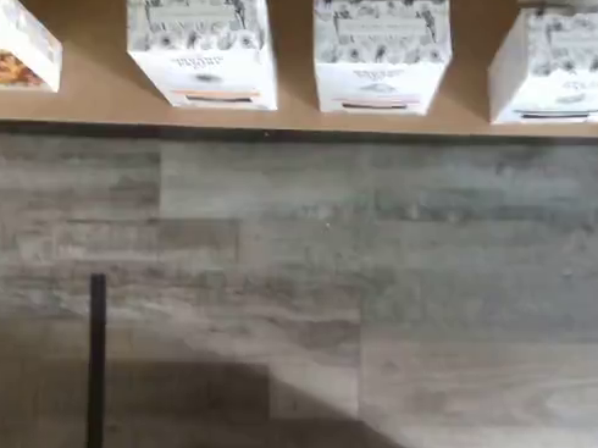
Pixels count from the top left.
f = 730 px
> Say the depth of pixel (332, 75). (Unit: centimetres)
Close to 69.5 centimetres.
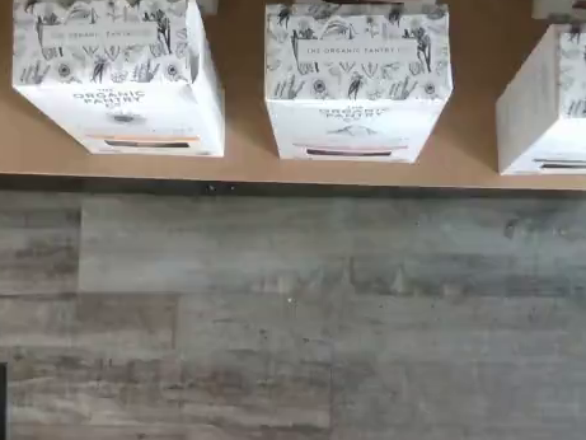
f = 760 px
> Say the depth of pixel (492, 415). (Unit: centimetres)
Close to 70.6 centimetres.
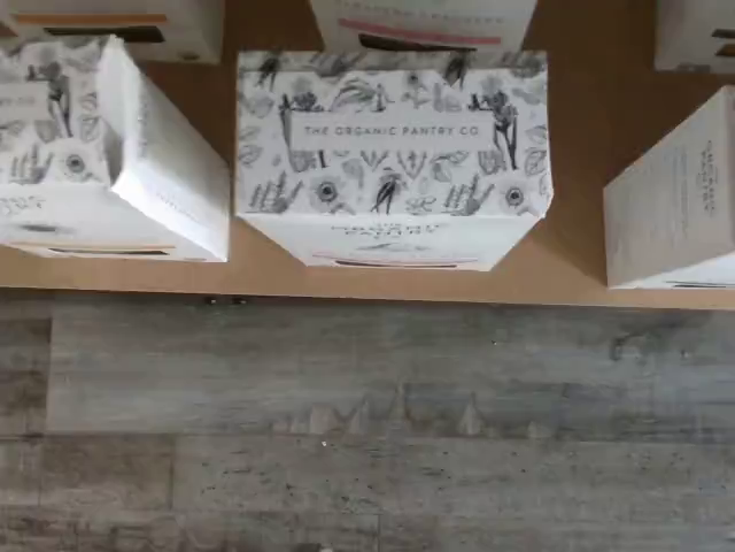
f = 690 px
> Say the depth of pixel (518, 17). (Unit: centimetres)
Close to 36.6 centimetres.
